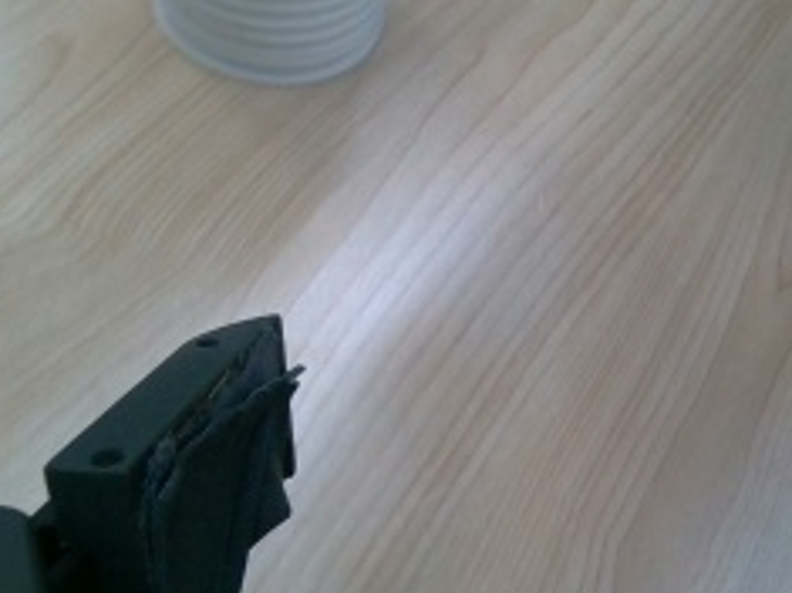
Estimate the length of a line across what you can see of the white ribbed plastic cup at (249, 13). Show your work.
Actual span ~ 6.9 cm
Edge pixels: (156, 13), (385, 13)
Span in the image = 385 - 156 = 229 px
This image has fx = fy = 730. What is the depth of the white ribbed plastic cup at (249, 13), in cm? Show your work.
Distance from the camera = focal length * actual span / span in the image = 730 * 6.9 / 229 = 22.0 cm
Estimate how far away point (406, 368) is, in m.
0.194
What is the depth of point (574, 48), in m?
0.264
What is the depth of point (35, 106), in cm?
20.3
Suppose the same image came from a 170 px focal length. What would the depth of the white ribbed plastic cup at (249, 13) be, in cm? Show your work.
Distance from the camera = focal length * actual span / span in the image = 170 * 6.9 / 229 = 5.1 cm
